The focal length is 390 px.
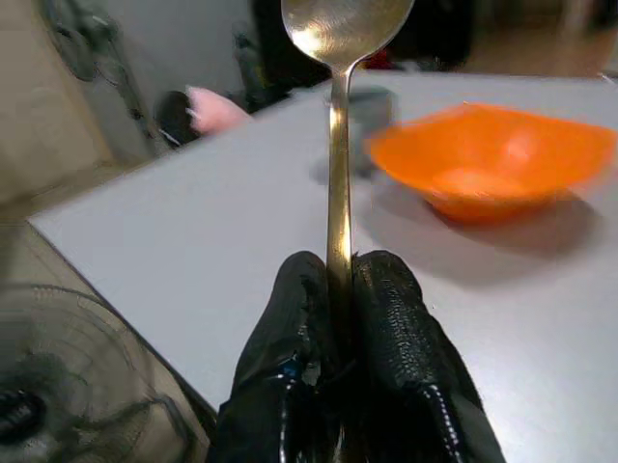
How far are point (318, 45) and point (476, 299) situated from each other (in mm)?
205

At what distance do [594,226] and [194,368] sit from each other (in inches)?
12.32

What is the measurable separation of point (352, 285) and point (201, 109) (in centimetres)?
92.8

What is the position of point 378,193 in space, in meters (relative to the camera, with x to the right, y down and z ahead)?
(0.069, -0.035, 0.393)

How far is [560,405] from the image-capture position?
198 millimetres

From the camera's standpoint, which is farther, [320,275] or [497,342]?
[497,342]

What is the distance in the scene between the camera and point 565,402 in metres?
0.20

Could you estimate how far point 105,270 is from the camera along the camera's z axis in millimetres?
371

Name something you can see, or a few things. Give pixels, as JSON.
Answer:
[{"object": "spoon", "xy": [338, 146]}]

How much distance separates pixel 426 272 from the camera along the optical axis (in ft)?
0.96

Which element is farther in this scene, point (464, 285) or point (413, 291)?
point (464, 285)

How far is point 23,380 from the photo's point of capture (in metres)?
0.71

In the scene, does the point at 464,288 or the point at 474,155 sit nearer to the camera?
the point at 464,288

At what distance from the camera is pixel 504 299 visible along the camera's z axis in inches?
10.26

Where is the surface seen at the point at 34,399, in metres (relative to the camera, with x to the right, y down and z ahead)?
(-0.477, 0.298, 0.682)

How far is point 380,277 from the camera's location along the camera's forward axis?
0.254 ft

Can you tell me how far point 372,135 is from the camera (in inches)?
16.13

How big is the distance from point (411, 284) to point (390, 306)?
0.01 metres
